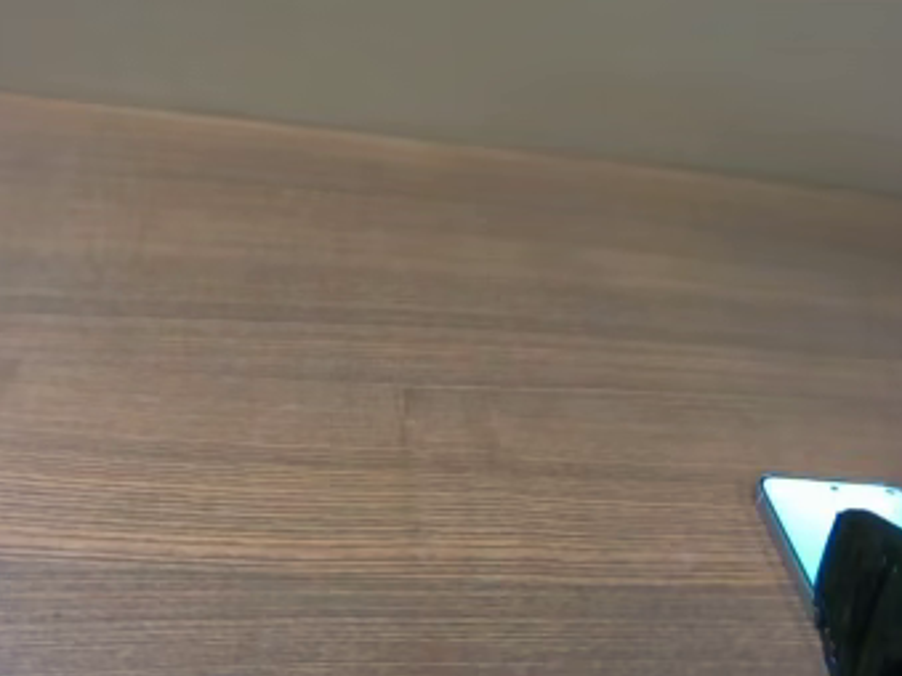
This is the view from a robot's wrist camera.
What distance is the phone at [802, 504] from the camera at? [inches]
Close to 14.0 inches.

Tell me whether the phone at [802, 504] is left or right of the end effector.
Right for the phone at [802, 504].

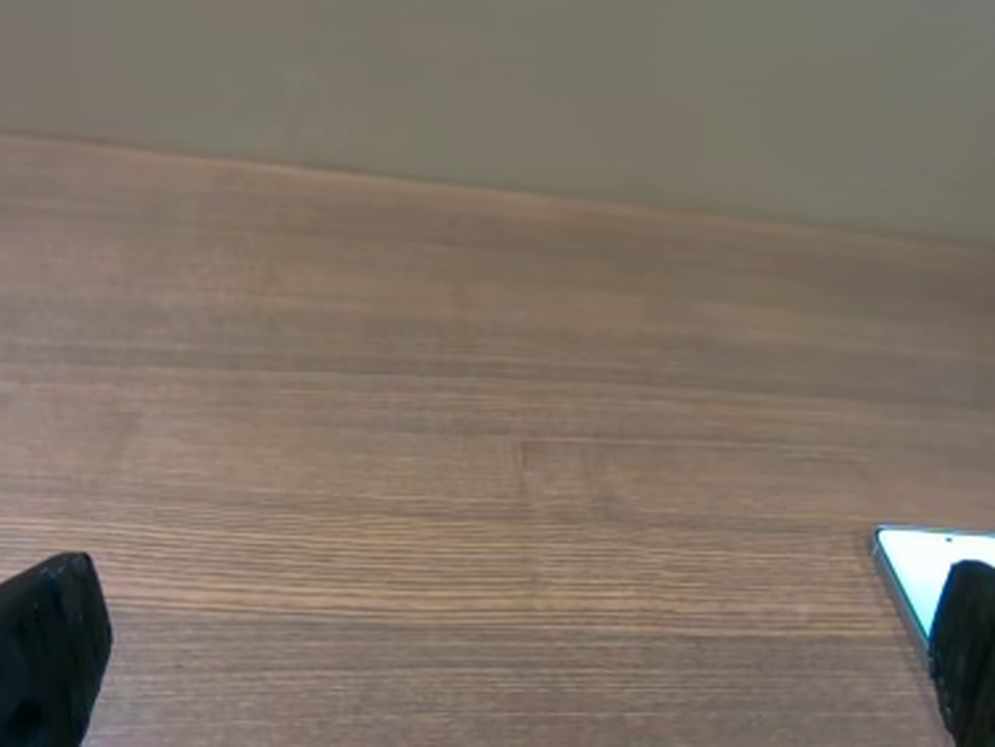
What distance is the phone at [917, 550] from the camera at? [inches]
Close to 14.1 inches.

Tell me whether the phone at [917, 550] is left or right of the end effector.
Right for the phone at [917, 550].

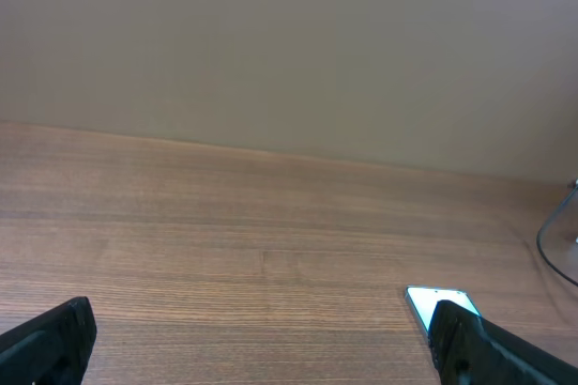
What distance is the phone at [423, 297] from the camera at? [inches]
Close to 14.0 inches.

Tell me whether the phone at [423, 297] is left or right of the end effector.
Right for the phone at [423, 297].

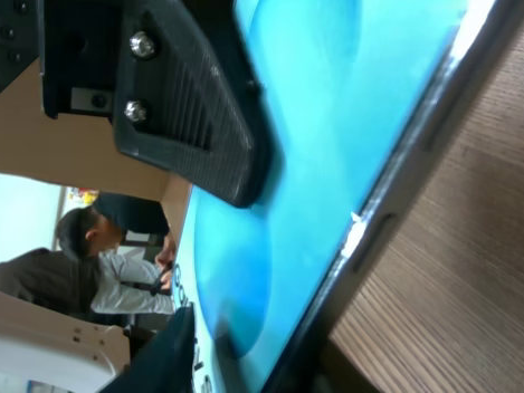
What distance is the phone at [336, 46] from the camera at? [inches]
Close to 2.1 inches.

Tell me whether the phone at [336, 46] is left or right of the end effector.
Right for the phone at [336, 46].

